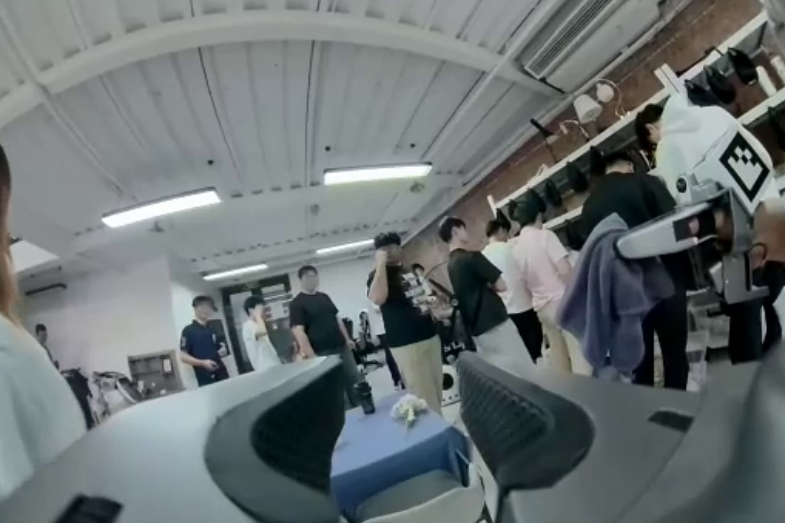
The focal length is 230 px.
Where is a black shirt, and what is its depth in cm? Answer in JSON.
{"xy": [474, 276], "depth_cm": 149.9}
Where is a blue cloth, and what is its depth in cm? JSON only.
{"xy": [378, 452], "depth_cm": 76.1}
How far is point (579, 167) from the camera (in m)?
1.65
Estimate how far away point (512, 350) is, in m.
1.44
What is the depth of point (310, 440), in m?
0.07
